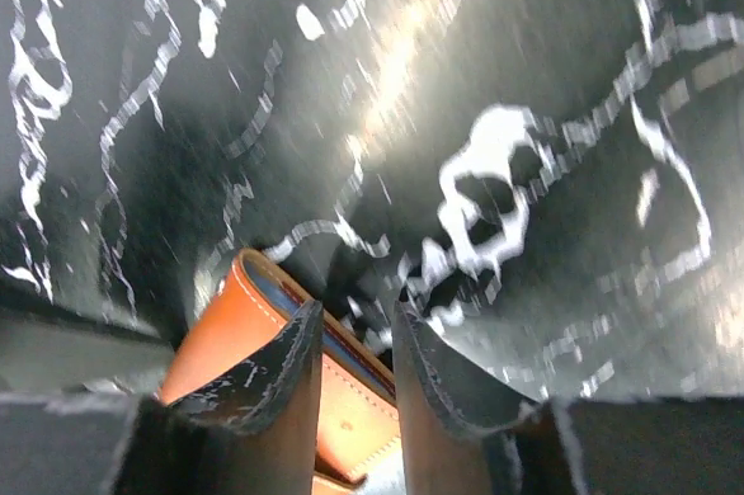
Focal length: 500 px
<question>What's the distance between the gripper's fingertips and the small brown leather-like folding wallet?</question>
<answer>4.0 centimeters</answer>
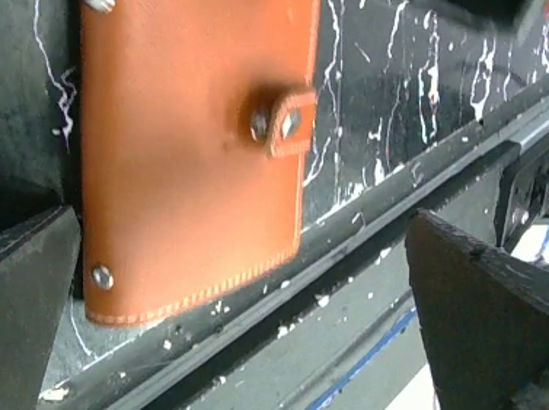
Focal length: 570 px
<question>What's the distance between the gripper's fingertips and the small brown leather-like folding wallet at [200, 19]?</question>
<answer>5.3 centimeters</answer>
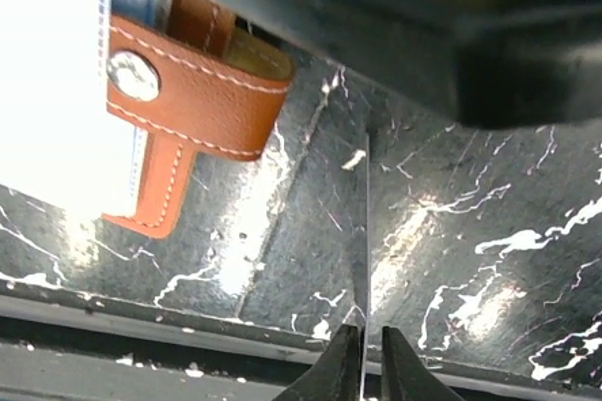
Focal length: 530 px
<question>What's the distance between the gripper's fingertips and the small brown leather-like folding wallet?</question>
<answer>7.7 centimeters</answer>
